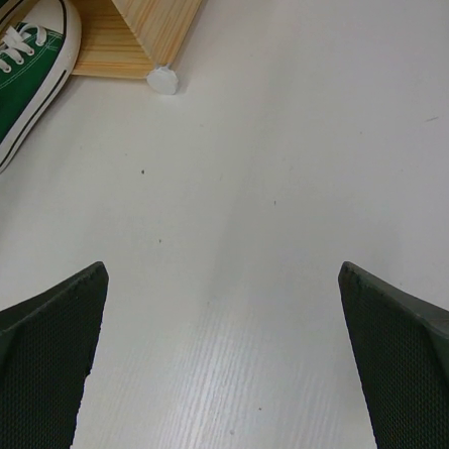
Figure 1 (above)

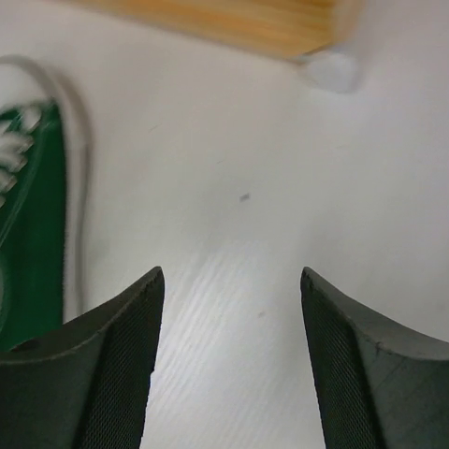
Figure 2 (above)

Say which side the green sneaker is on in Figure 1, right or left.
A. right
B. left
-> B
